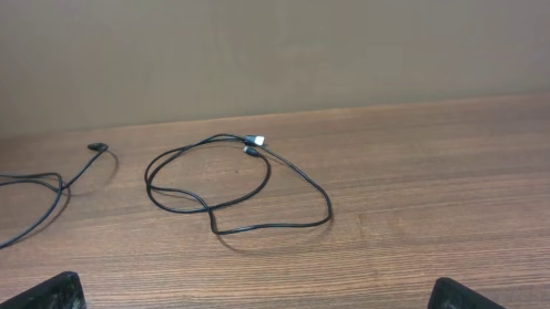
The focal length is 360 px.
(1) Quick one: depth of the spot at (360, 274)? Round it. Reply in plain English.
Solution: 31 centimeters from the camera.
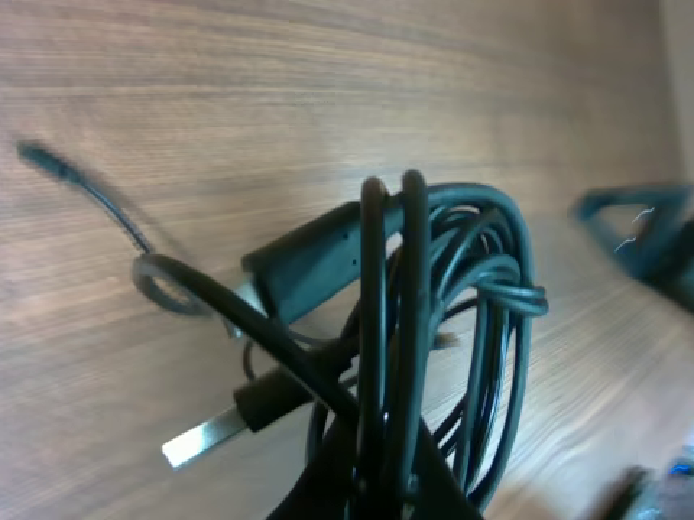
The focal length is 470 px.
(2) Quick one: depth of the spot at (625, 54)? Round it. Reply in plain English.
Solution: 64 centimeters from the camera.
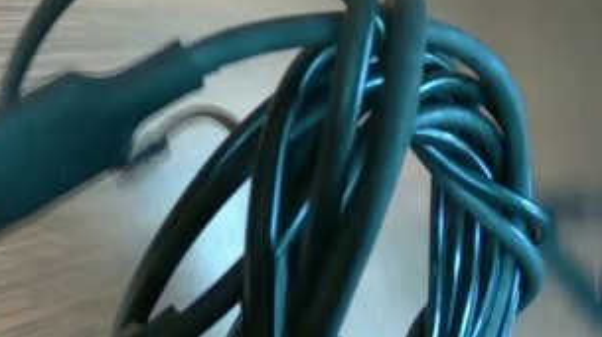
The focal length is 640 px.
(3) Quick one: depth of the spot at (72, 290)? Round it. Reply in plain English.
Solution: 25 centimeters from the camera.
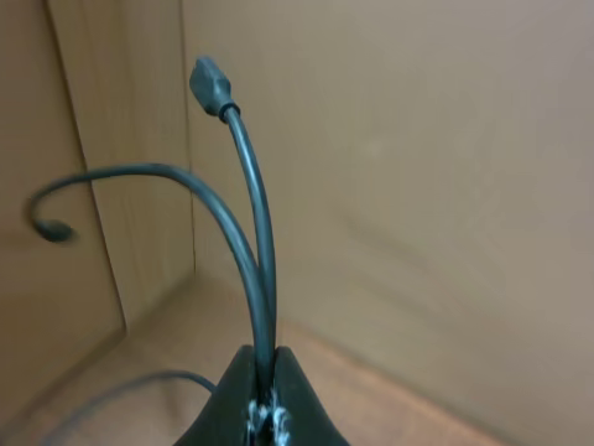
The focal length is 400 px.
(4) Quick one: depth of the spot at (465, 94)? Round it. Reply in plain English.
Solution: 25 centimeters from the camera.
